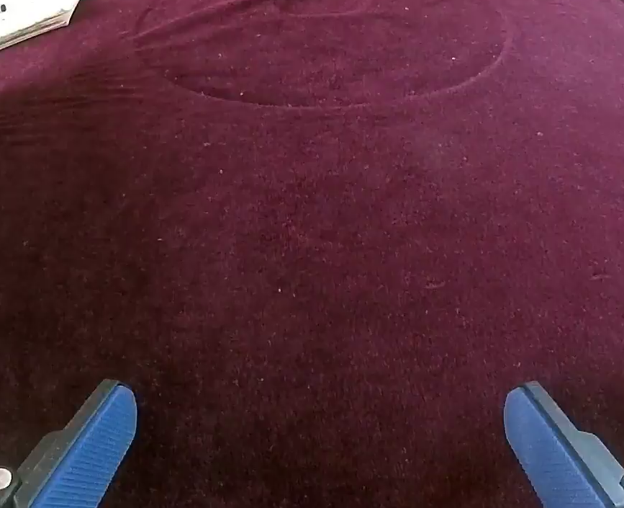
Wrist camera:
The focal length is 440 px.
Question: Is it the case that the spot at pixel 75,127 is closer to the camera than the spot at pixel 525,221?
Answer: no

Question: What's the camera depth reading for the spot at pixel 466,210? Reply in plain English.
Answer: About 154mm from the camera.

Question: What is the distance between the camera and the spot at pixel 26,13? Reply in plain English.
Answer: About 267mm.

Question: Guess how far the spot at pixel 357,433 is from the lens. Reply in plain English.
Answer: 113mm or so.

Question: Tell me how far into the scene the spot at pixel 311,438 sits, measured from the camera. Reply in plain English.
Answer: 112mm, roughly.

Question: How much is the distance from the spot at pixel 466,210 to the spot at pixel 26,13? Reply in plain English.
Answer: Somewhere around 362mm.

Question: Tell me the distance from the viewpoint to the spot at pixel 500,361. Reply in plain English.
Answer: Depth: 122mm.

